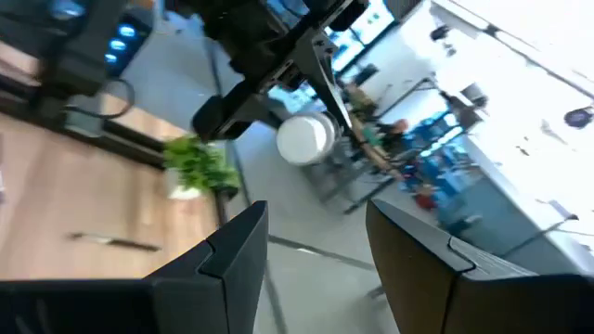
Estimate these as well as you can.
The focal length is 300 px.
<question>Any idea how wide the white cap seen at 302,135 is?</question>
<answer>Roughly 3.3 centimeters</answer>
<question>Depth estimate for the white cap seen at 302,135, please.</question>
<answer>Roughly 19.3 centimeters</answer>
